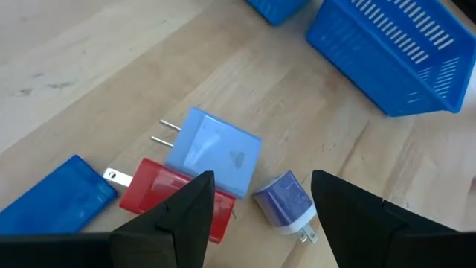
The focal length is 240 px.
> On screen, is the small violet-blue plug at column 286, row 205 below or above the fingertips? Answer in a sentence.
In the camera image, the small violet-blue plug at column 286, row 205 is below the fingertips.
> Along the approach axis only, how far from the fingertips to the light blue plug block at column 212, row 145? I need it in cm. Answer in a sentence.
The axial distance from the jaws to the light blue plug block at column 212, row 145 is 4.8 cm.
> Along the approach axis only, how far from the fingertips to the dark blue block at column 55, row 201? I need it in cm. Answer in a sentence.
The axial distance from the jaws to the dark blue block at column 55, row 201 is 1.3 cm.
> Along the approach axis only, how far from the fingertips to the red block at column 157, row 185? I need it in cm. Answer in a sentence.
The axial distance from the jaws to the red block at column 157, row 185 is 2.2 cm.
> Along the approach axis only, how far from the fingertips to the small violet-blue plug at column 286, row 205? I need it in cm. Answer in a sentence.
The axial distance from the jaws to the small violet-blue plug at column 286, row 205 is 3.8 cm.
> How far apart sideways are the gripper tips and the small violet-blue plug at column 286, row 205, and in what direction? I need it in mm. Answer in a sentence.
The sideways correction needed to align the end effector with the small violet-blue plug at column 286, row 205 is 21 mm right.
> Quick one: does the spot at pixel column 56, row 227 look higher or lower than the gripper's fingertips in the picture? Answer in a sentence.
The spot at pixel column 56, row 227 is lower in the picture.
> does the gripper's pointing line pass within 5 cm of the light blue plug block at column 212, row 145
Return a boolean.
true
